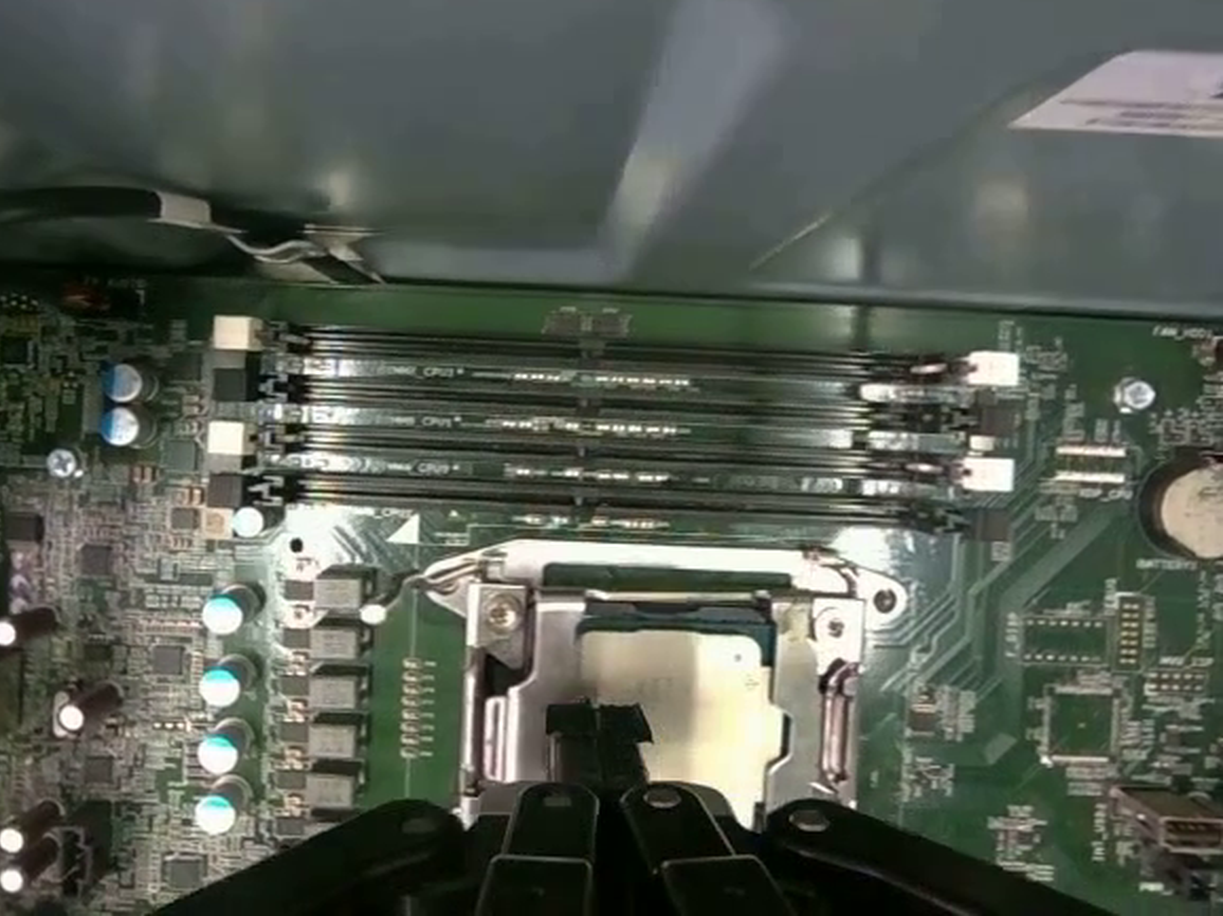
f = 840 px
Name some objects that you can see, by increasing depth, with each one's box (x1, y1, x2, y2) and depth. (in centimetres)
1. cylindrical capacitor: [57, 681, 123, 734], 17.1 cm
2. cylindrical capacitor: [102, 362, 159, 404], 17.2 cm
3. cylindrical capacitor: [231, 506, 286, 539], 17.2 cm
4. cylindrical capacitor: [99, 404, 157, 448], 17.2 cm
5. cylindrical capacitor: [199, 654, 258, 709], 17.2 cm
6. cylindrical capacitor: [197, 717, 254, 776], 17.3 cm
7. cylindrical capacitor: [201, 584, 262, 637], 17.3 cm
8. cylindrical capacitor: [195, 774, 252, 836], 17.5 cm
9. black RAM slot: [279, 393, 973, 446], 17.9 cm
10. black RAM slot: [290, 328, 963, 383], 17.9 cm
11. black RAM slot: [288, 379, 954, 432], 17.9 cm
12. black RAM slot: [290, 429, 956, 482], 18.0 cm
13. black RAM slot: [286, 476, 967, 533], 18.0 cm

